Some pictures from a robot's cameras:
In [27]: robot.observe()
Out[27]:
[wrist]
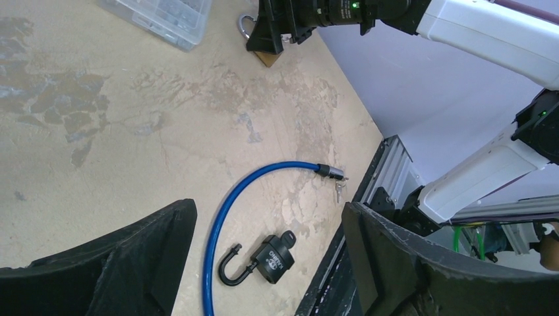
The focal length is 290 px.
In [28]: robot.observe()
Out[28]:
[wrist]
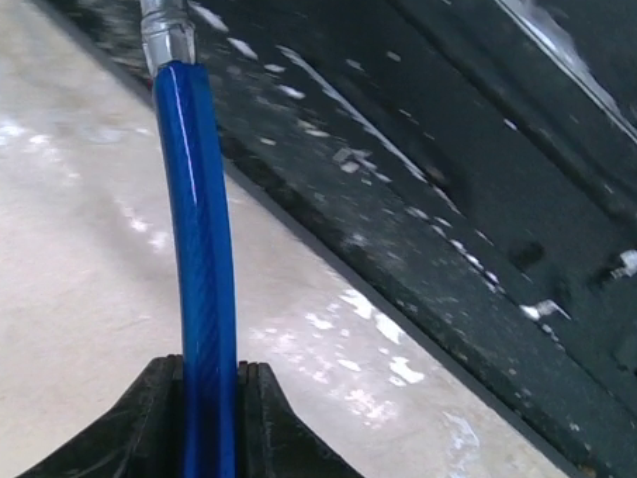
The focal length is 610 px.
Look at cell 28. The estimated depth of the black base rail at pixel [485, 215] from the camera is 20.8 centimeters.
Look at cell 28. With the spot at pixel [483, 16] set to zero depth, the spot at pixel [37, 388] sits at 5.4 centimeters.
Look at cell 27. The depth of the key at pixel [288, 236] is 45.4 centimeters.
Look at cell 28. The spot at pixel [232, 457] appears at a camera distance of 12.3 centimeters.
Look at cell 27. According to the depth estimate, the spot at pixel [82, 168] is 31.3 centimeters from the camera.
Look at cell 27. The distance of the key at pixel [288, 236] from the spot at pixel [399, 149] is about 49.5 centimeters.
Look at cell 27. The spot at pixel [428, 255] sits 7.6 centimeters from the camera.
